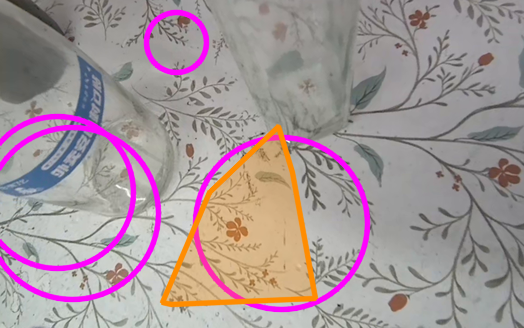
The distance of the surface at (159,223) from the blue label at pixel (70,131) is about 0.126 m.
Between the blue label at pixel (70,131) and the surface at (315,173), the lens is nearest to the blue label at pixel (70,131).
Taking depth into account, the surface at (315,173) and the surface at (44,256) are 0.206 m apart.
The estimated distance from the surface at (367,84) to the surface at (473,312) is 0.139 m.
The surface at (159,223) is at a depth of 0.295 m.
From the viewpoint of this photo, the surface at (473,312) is 0.256 m away.
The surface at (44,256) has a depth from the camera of 0.303 m.
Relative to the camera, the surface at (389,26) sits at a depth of 0.300 m.
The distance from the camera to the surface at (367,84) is 0.293 m.
